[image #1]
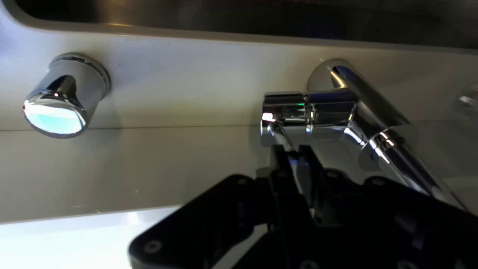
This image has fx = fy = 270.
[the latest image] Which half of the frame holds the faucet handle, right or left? left
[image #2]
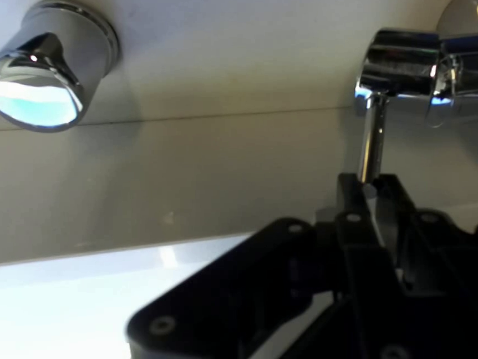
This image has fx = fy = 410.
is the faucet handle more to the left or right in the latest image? right
